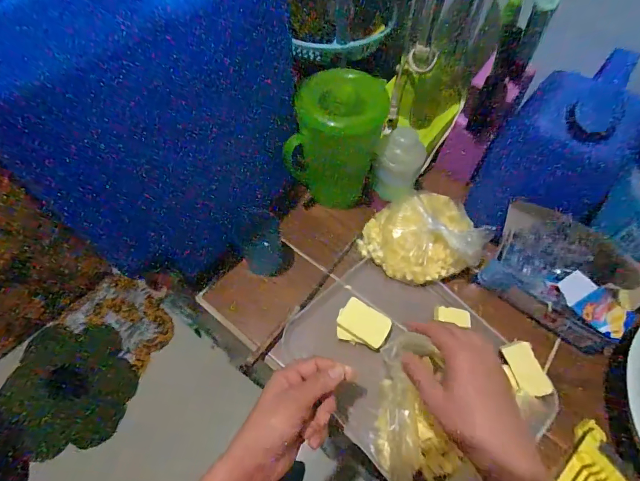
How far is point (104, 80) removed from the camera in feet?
1.092

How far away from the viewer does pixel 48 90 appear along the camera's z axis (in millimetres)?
287

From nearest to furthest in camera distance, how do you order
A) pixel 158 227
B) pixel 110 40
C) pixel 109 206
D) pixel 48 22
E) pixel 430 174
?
pixel 48 22 < pixel 110 40 < pixel 109 206 < pixel 158 227 < pixel 430 174

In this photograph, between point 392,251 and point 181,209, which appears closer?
point 181,209

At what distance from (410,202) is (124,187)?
0.375 metres

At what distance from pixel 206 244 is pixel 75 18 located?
0.283 metres

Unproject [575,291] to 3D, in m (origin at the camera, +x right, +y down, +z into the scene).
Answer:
(0.337, 0.067, 0.478)

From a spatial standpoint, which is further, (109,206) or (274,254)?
(274,254)

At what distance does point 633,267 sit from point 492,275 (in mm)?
162

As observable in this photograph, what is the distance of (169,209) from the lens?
448 mm

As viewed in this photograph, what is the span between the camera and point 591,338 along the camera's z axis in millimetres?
475

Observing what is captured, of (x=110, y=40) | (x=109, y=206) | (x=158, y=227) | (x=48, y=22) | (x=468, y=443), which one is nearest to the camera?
(x=48, y=22)

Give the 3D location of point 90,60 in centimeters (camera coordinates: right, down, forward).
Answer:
(-20.0, -15.7, 31.5)

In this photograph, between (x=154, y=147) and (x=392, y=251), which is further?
(x=392, y=251)

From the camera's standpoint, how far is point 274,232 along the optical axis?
0.566 metres

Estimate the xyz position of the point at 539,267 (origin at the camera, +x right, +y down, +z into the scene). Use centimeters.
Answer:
(29.8, 3.7, 49.1)

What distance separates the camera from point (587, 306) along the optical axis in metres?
0.470

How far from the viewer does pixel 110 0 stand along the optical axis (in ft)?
1.027

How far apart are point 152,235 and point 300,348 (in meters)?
0.240

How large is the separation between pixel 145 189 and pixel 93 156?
0.074 m

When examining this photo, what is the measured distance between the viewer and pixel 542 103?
52.1cm

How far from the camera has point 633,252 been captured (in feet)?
1.502

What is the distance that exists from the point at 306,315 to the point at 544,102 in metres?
0.457
